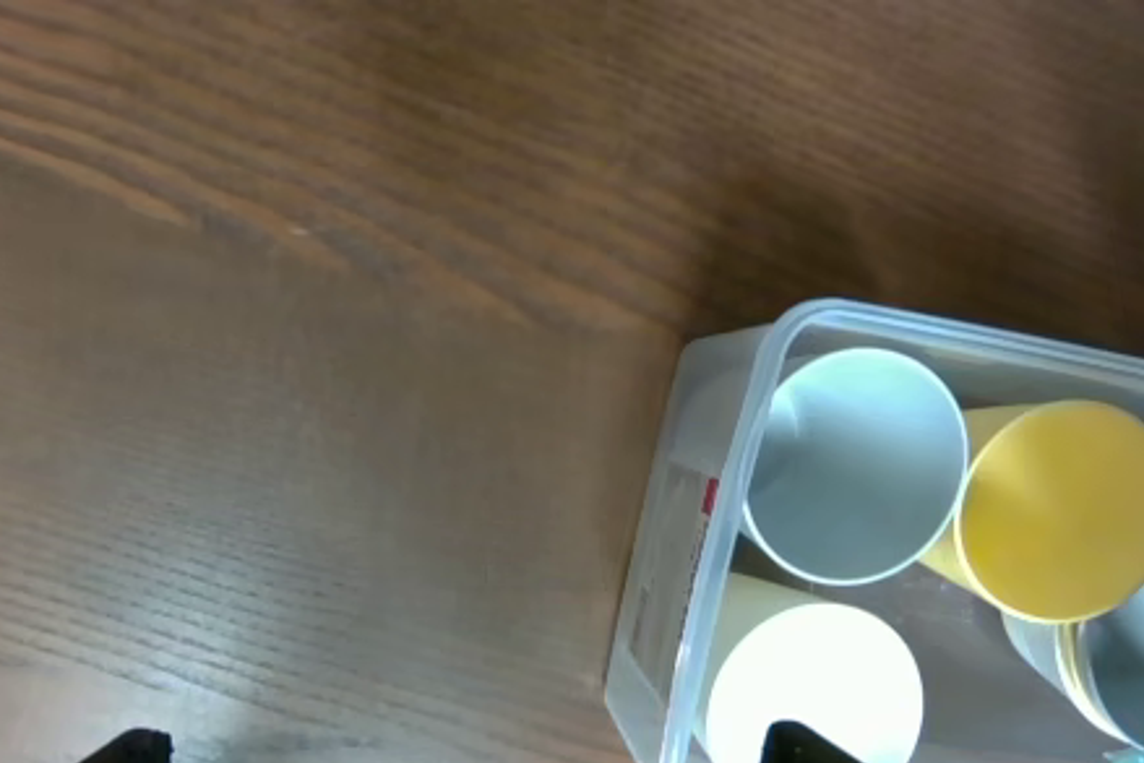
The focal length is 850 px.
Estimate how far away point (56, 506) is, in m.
0.33
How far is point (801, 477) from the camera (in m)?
0.34
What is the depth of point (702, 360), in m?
0.33
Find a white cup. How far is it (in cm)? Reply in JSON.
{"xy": [861, 470], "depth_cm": 31.0}
